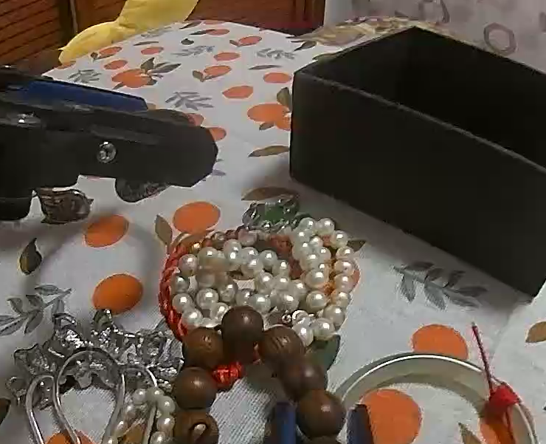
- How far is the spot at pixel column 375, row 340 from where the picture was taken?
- 15.4 cm or so.
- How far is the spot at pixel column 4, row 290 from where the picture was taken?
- 17.4 cm or so.
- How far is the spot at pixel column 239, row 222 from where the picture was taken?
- 20.3 cm or so.
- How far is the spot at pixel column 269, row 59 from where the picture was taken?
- 36.2 cm or so.
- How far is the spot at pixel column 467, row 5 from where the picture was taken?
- 179.9 cm or so.
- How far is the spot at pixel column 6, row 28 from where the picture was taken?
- 69.7 cm or so.
